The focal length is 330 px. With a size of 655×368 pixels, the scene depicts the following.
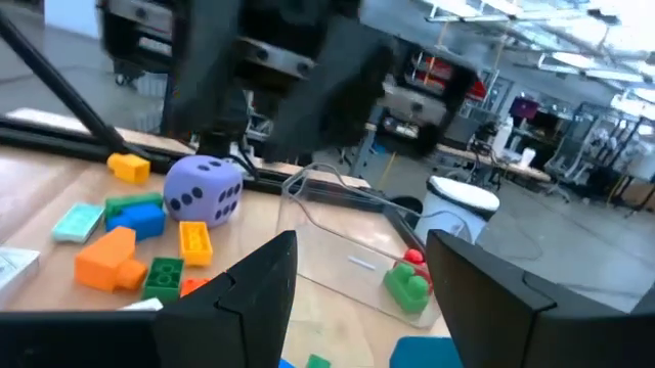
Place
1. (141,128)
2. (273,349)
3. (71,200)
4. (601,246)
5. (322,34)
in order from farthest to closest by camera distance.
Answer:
1. (601,246)
2. (141,128)
3. (71,200)
4. (322,34)
5. (273,349)

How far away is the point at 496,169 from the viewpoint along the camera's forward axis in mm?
2765

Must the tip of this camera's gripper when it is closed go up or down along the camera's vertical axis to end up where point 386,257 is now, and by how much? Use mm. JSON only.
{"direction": "down", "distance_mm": 64}

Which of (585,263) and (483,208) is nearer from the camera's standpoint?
(483,208)

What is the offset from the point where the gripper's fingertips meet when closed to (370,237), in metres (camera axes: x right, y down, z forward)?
(0.064, 0.075, 0.481)

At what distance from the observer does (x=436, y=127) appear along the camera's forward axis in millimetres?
178

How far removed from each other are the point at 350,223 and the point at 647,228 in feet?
22.98

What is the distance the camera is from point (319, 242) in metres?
0.40

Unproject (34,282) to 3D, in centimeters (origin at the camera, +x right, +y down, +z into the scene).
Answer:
(-27.3, 9.0, 30.1)

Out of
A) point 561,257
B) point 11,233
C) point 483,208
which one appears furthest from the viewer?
point 561,257

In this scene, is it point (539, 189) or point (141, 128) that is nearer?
point (141, 128)

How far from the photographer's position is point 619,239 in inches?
177.32

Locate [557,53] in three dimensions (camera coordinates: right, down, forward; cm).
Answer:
(343.9, -199.2, 490.9)

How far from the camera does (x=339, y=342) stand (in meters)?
0.35

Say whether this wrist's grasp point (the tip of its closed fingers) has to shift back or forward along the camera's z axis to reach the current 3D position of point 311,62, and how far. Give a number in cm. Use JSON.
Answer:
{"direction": "forward", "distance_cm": 5.9}

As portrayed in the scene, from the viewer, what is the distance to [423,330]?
40.6 cm

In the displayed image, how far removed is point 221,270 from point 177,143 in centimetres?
39.2

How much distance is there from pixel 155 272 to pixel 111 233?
0.07 meters

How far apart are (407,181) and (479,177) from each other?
1124mm

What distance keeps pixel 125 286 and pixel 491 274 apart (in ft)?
1.15

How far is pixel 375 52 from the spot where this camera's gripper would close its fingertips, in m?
0.09

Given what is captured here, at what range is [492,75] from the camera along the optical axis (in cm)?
515.5

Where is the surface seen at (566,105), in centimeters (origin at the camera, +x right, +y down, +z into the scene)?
(372.8, -125.4, 511.7)

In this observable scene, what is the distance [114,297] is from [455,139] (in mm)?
2644

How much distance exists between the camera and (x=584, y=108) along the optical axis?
5076 millimetres

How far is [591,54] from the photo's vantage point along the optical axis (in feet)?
15.77

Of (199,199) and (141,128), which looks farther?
(141,128)
